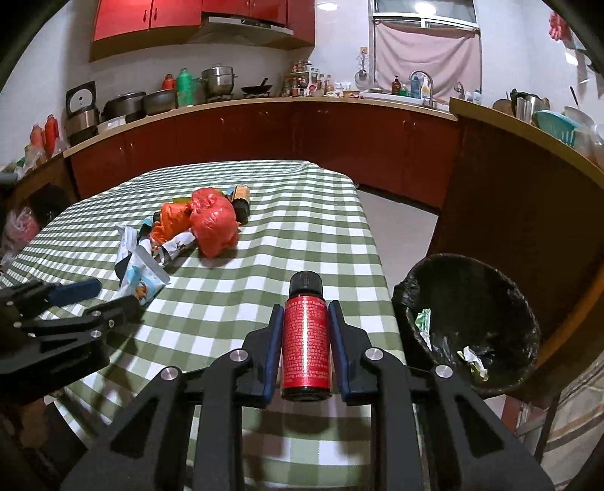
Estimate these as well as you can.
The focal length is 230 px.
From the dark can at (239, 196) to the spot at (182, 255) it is ten centimetres.
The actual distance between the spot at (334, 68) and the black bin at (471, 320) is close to two hundred forty-nine centimetres.
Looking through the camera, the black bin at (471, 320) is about thirty centimetres away.
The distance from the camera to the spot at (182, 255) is twenty-two centimetres.
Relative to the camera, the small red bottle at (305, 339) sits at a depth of ten centimetres.
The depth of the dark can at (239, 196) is twenty-seven centimetres.
